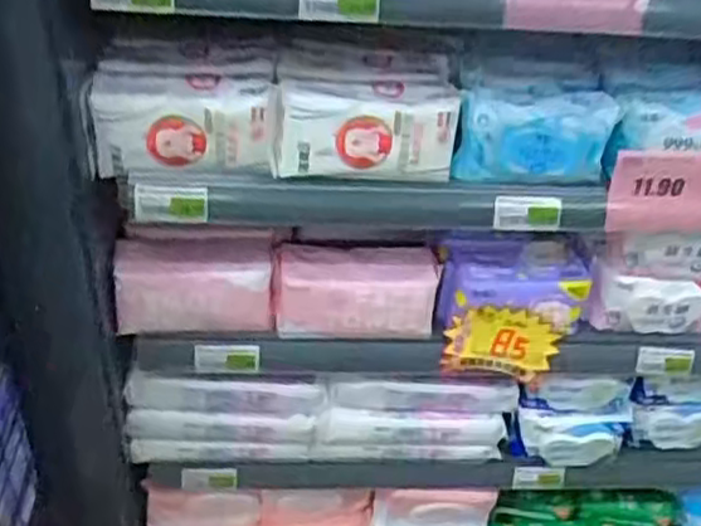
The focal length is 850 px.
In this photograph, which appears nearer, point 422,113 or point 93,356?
point 422,113

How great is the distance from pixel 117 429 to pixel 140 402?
5.9 centimetres

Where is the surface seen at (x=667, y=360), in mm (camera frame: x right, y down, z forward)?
(432, 133, 1155)

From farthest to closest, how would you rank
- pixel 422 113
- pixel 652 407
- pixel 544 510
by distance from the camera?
1. pixel 544 510
2. pixel 652 407
3. pixel 422 113

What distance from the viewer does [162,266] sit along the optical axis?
108.4cm

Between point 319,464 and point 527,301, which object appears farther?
point 319,464

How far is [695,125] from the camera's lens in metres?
0.947

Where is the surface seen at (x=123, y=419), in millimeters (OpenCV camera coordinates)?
(-305, 211, 1160)

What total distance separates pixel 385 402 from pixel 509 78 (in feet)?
1.517

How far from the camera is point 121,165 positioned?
0.936 metres

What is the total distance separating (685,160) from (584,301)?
0.227 metres

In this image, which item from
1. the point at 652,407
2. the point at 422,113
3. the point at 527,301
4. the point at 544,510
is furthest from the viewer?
the point at 544,510

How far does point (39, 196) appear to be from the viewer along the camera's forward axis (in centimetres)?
93.6

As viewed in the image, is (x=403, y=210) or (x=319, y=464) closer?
(x=403, y=210)

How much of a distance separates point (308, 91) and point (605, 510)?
876 mm

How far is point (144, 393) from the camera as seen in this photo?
114.0 centimetres

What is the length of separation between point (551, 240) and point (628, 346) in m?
0.188

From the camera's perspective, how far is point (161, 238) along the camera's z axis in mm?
1075

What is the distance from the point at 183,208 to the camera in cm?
93.9

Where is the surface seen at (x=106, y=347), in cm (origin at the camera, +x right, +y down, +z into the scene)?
(-31.0, 10.8, 109.1)

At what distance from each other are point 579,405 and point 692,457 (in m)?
0.231

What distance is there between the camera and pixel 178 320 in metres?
1.068

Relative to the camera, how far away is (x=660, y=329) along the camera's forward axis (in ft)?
3.709
